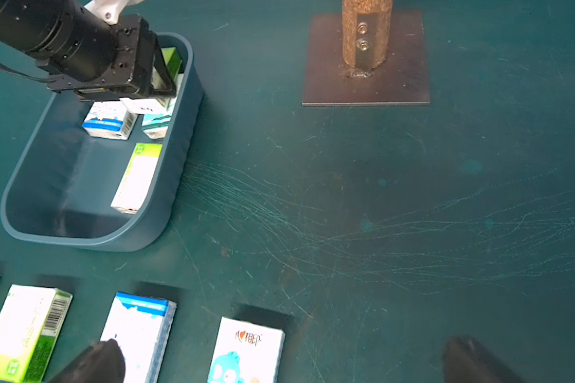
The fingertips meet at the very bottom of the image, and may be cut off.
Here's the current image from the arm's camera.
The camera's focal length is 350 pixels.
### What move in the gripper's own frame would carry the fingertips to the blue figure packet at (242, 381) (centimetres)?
2.7 cm to the left, 17.5 cm down and 11.2 cm forward

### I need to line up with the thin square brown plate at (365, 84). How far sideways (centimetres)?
10.6 cm to the right

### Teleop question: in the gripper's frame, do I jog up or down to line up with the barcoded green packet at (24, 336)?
down

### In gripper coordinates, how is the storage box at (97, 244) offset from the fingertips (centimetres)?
15.8 cm to the left, 10.4 cm down and 18.1 cm forward

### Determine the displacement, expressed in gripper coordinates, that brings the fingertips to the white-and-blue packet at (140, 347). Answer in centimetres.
11.8 cm to the left, 17.4 cm down and 13.9 cm forward

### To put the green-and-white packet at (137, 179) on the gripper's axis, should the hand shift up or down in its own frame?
down

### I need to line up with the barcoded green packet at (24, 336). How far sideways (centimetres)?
23.3 cm to the left

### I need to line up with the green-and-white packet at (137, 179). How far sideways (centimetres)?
15.3 cm to the left

